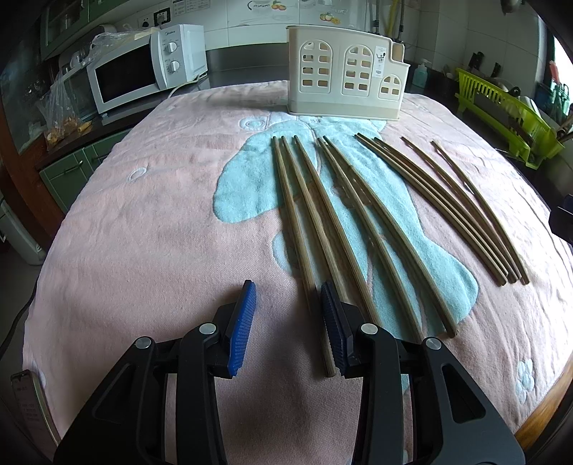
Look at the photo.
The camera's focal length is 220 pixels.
camera depth of point <334, 308>: 0.09 m
camera depth of point <243, 63>: 0.80 m
camera depth of point <100, 239>: 0.15 m
camera depth of point <236, 201>: 0.18 m
